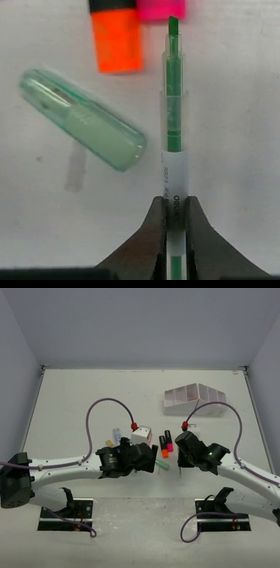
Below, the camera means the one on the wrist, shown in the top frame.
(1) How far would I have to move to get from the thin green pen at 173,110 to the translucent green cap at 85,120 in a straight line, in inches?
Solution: Best guess: 4.2 inches.
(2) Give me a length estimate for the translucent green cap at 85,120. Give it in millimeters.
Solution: That's around 88 millimeters.
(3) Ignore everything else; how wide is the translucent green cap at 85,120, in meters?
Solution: The translucent green cap at 85,120: about 0.026 meters.
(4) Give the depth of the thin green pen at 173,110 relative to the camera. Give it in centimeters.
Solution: Close to 12.6 centimeters.
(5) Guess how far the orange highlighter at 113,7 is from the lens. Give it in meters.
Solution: 0.194 meters or so.
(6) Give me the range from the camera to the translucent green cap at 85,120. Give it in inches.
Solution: Maybe 8.6 inches.
